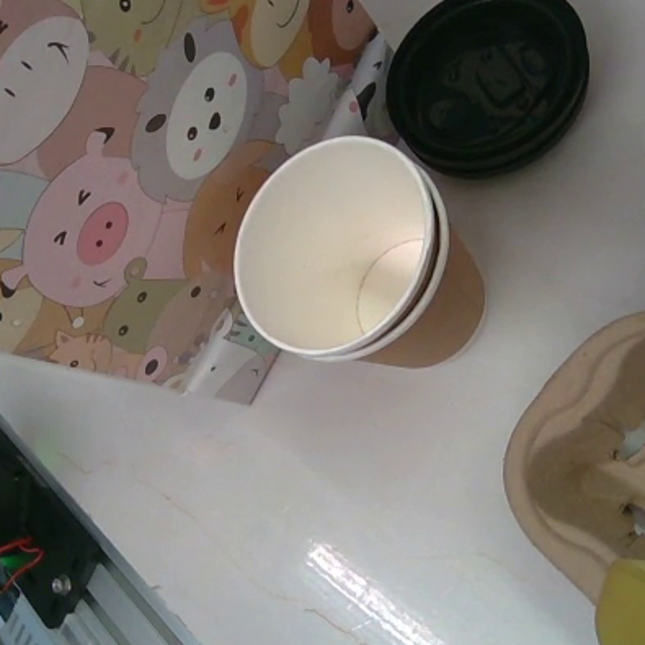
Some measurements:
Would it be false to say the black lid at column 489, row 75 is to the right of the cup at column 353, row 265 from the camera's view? No.
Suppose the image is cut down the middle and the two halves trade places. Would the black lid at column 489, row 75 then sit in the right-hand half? No.
